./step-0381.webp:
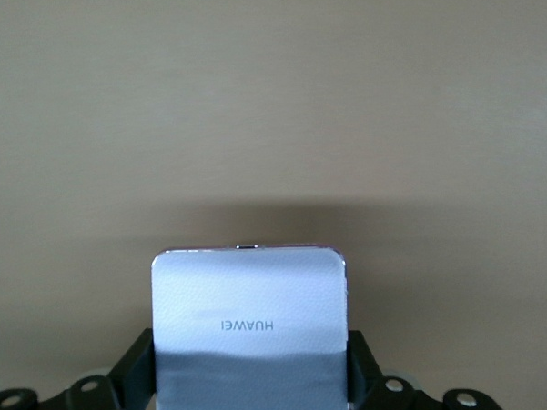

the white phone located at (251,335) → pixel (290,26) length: 6.5 inches.
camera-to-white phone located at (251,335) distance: 5.1 inches.
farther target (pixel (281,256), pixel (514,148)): Pixel (514,148).
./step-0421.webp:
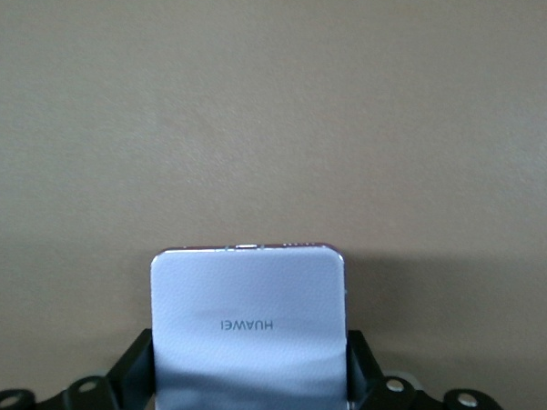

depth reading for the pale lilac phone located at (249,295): 5.1 inches.
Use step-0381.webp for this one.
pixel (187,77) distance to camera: 7.9 inches.
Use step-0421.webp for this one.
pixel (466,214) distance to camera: 5.7 inches.
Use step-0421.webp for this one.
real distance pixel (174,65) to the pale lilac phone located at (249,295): 4.0 inches.
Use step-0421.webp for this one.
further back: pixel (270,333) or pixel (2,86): Pixel (2,86).
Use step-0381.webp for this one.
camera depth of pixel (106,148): 8.1 inches.
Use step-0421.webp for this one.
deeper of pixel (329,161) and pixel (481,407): Pixel (329,161).
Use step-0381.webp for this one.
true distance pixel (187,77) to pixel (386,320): 7.5 inches.
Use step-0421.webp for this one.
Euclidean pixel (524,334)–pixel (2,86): 9.8 inches.
